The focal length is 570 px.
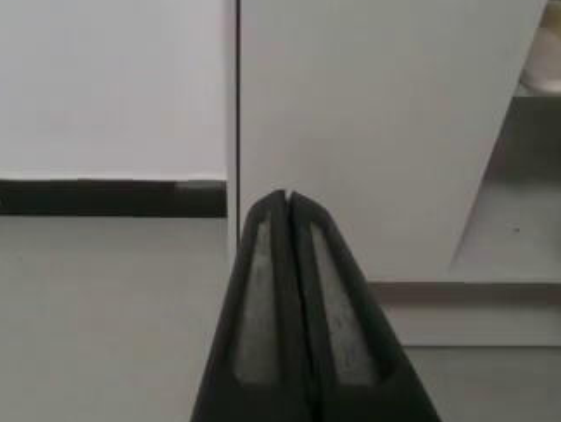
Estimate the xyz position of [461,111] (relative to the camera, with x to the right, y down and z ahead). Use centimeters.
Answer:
(14.8, -8.2, 48.4)

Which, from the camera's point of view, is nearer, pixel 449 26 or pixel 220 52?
pixel 449 26

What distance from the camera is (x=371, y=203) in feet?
1.766

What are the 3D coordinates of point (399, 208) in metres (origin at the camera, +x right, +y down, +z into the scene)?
(0.111, -0.002, 0.547)

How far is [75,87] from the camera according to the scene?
722 mm

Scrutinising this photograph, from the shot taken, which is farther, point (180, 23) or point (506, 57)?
point (180, 23)

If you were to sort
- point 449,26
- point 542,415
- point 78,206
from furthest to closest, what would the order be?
point 78,206 > point 542,415 > point 449,26

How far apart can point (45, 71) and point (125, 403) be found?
42.1 cm

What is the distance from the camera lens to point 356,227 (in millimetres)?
556

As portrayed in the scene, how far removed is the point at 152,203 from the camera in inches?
33.03

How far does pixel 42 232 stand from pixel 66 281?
11.0 cm

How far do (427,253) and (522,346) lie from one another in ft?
0.774

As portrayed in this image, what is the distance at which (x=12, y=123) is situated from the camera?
0.749 m

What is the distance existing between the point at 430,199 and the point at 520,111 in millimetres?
319

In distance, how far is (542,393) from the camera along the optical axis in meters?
0.678

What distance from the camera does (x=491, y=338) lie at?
27.75 inches

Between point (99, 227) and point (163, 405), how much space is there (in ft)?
1.045

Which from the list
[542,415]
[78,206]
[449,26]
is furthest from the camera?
[78,206]

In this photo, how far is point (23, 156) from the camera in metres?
0.783

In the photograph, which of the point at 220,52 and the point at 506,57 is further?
the point at 220,52

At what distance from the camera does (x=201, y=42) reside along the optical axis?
698 mm

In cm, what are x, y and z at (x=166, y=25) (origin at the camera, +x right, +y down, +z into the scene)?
(-13.8, -22.2, 68.0)

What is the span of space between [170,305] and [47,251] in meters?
0.208
